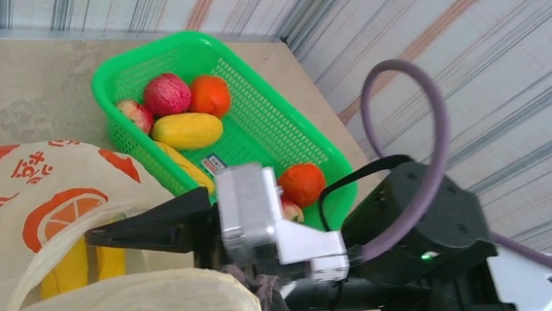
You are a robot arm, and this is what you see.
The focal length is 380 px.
1. Should someone behind the camera, looking the same way, grab the fake fruits with their left or right hand if they want to reach across their body? Answer in JSON.
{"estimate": "right"}
2. In which direction, left or right, would the fake fruits travel across the frame if it were brought toward the middle? Answer in JSON.
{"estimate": "right"}
